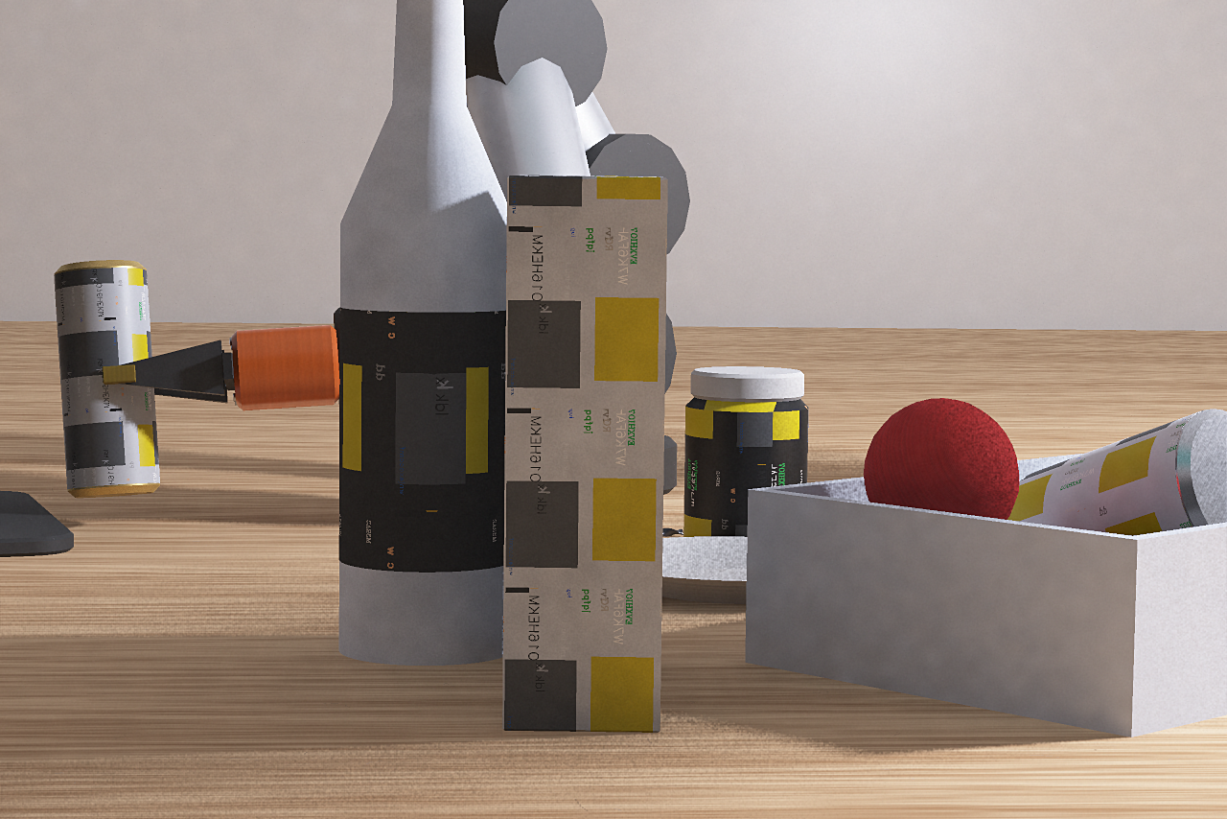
How far back from the can @ (96, 408) is pixel (801, 26) along the optical axis?

Roughly 2.09m

What depth does the camera see the box @ (584, 453) at?

Roughly 0.99m

Tell me if pixel (1045, 93) is farther away than the jar @ (740, 443). Yes or no?

Yes

At what distance from the camera does pixel (1019, 501) appear?

Roughly 1.22m

So how far away from us is pixel (671, 351) in this picture?

Roughly 1.56m

